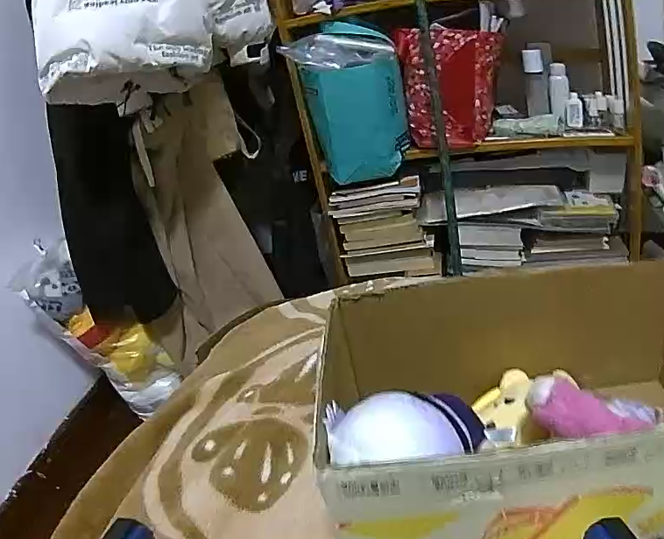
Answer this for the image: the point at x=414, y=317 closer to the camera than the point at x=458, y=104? Yes
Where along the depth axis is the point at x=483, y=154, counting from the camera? 43.7in
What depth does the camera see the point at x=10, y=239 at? 40.5in
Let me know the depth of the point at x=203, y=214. 43.6in
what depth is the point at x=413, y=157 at 42.9in
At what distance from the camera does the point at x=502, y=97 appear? 45.1in
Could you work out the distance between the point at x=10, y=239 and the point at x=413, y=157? 34.4in
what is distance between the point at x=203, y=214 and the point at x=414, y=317 33.0in
